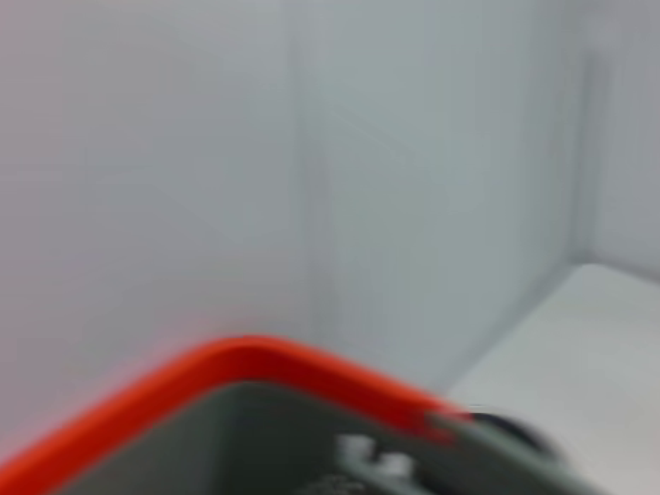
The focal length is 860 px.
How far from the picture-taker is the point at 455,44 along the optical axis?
1.854ft

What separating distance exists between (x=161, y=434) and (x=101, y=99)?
172 mm

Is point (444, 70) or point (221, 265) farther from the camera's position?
point (444, 70)

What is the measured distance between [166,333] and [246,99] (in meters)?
0.12

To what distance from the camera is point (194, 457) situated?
456mm

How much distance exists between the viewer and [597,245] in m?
0.85

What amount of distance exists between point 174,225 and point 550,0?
0.38 meters

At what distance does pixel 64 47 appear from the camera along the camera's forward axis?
0.34 meters

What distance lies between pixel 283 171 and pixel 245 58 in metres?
0.07

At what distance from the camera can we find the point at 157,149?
1.292 feet

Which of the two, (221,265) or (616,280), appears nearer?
(221,265)

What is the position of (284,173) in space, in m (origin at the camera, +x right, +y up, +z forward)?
(-0.025, 0.040, 0.466)

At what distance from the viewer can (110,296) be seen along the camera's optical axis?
399 millimetres

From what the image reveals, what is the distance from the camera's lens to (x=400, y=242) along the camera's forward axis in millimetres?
581

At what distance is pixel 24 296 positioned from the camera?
1.195 ft

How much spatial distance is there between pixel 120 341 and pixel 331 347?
0.17 meters

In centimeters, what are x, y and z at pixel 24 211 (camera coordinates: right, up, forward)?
(-12.4, 1.5, 35.2)

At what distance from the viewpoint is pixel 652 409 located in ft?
2.20

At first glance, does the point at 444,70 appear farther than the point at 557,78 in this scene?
No

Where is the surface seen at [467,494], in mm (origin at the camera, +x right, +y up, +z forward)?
(65, -116, 411)

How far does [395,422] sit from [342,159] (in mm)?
161

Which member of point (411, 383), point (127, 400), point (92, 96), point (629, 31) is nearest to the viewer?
point (92, 96)

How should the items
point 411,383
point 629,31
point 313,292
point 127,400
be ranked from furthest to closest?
point 629,31
point 411,383
point 313,292
point 127,400
